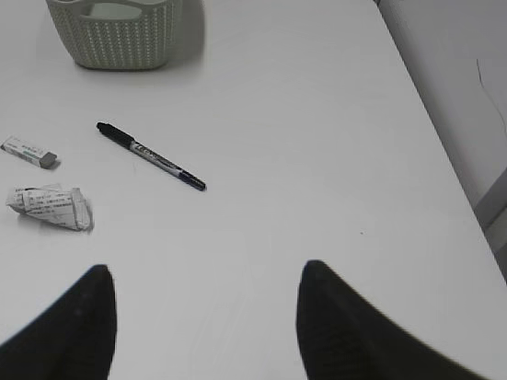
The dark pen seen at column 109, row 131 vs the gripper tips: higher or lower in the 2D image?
Higher.
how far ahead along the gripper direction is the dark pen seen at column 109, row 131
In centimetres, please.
Approximately 36.4 centimetres.
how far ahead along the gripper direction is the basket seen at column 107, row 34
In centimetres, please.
Approximately 42.3 centimetres.
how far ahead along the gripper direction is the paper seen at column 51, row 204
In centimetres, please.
Approximately 25.5 centimetres.
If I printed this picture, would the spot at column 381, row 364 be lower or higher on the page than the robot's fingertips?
Lower.
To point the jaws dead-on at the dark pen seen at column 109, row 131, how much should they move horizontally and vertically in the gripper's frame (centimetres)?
Left: 9.9 centimetres and down: 5.3 centimetres.
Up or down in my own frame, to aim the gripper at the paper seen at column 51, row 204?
Down.
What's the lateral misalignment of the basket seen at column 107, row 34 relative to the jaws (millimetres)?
Left: 102 millimetres.
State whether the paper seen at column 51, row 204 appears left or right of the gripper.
Left.
